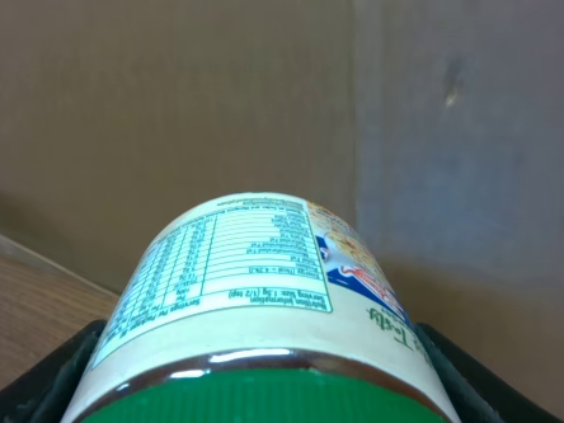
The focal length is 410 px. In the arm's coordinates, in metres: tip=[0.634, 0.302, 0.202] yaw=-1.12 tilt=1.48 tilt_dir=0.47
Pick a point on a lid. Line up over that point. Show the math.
Lid: pixel (253, 395)
Spot straight below the gripper: (270, 342)
Gap right in the picture ≈ 0.001 m
Gap up in the picture ≈ -0.032 m
Picture right, in the arm's axes = (cos(yaw), sin(yaw)) = (cos(-1.12), sin(-1.12)) = (0.436, -0.900)
Picture up, in the arm's axes = (-sin(yaw), cos(yaw)) = (0.900, 0.436)
Move = gap right · picture right + gap up · picture up = 0.001 · (0.436, -0.900) + (-0.032) · (0.900, 0.436) = (-0.028, -0.015) m
Target = tip + move = (0.634, 0.302) + (-0.028, -0.015) = (0.606, 0.287) m
Distance to move = √((-0.028)² + (-0.015)²) = 0.032 m
Lined up before moving (within 0.02 m)? 0.032 ≥ 0.02, so no
